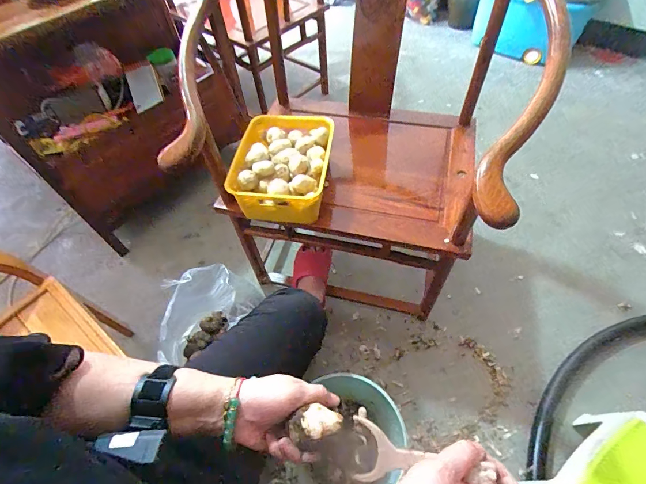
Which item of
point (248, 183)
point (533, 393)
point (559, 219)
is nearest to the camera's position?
point (248, 183)

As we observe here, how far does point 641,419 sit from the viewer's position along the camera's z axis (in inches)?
26.35

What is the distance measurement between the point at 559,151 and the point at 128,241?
65.75 inches

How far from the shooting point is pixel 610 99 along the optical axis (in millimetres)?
1450

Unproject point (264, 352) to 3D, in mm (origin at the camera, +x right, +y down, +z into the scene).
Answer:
(-100, 187, 570)

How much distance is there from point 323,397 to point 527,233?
3.382 ft

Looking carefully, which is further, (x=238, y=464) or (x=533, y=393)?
(x=533, y=393)

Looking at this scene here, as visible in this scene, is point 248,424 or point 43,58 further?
point 43,58

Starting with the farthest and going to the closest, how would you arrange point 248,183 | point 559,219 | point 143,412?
point 559,219 > point 248,183 > point 143,412

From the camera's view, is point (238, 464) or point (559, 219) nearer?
point (238, 464)

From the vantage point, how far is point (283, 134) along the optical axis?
771 millimetres

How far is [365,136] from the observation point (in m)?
0.904

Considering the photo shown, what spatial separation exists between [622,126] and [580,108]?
175 mm

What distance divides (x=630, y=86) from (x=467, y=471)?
1.972m

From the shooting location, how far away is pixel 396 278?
1.021 meters

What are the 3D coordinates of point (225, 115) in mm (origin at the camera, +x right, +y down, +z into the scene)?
(-400, -515, 1372)

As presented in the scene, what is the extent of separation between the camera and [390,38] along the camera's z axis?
2.696 feet

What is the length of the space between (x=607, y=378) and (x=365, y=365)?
2.058ft

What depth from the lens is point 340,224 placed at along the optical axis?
72.4 centimetres

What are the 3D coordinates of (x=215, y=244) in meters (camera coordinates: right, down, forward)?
(-0.416, 0.008, 1.297)

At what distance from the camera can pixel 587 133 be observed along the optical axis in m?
1.354

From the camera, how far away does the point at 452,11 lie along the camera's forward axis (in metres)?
1.766

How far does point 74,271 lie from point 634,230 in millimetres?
1886
